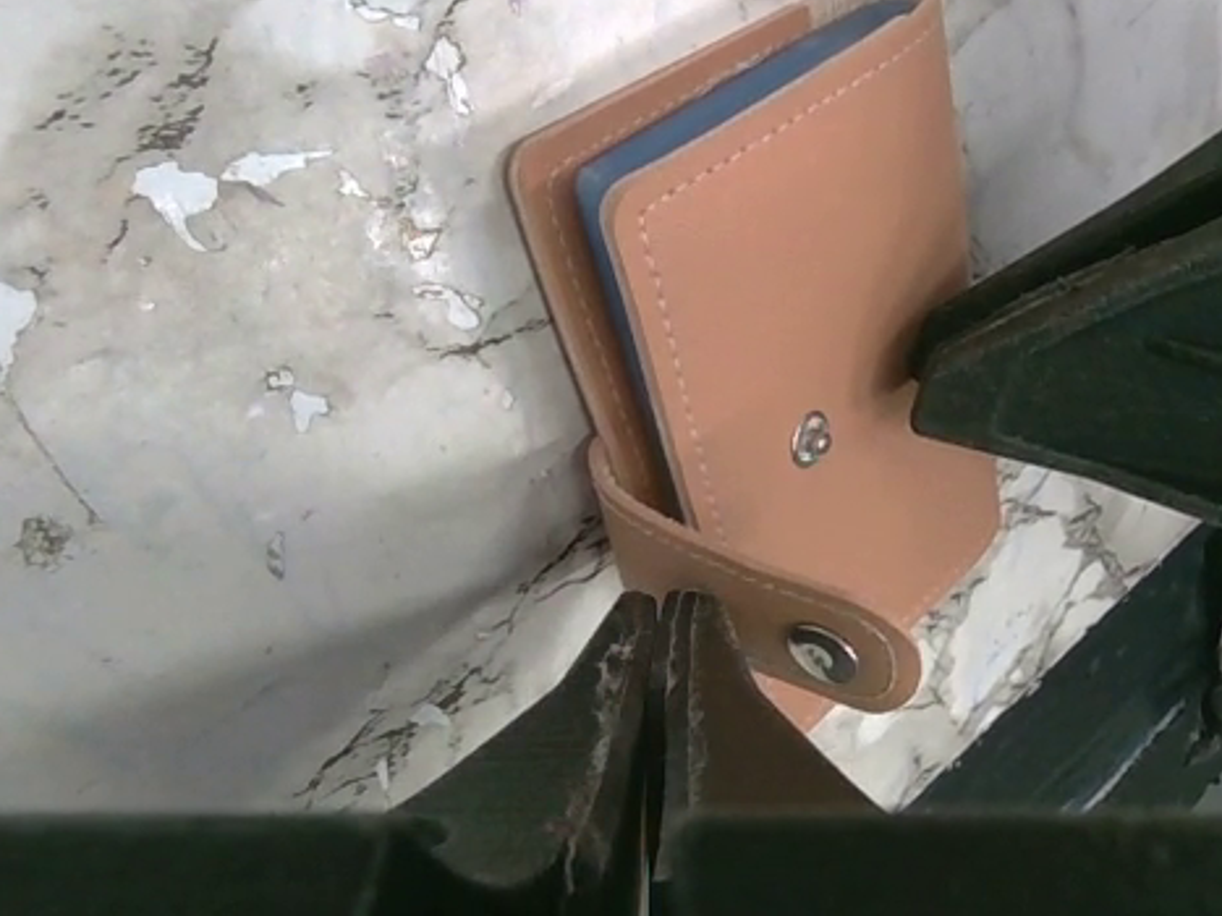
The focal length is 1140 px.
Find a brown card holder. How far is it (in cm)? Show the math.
Pixel: (786, 236)
Edge pixels: (717, 43), (807, 689)
Apparent size = sqrt((807 - 717)^2 + (689 - 43)^2) = 652 px
Actual size ≈ 9.0 cm
Depth = focal length * actual size / apparent size = 1140 * 9.0 / 652 = 15.7 cm
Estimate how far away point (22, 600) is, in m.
0.116
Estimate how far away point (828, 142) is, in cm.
15.6
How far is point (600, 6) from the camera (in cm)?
14.6
